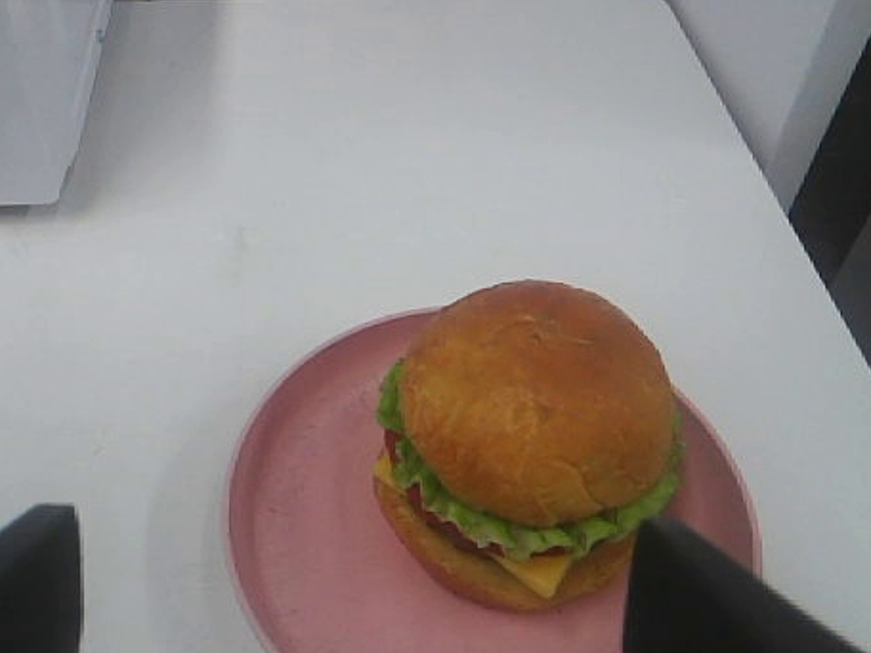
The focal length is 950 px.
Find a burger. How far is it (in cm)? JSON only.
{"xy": [530, 445], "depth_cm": 31.5}
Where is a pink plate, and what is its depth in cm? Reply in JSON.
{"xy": [325, 575], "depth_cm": 37.2}
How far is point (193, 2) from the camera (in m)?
0.679
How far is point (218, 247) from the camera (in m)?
0.508
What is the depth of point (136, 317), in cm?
47.5
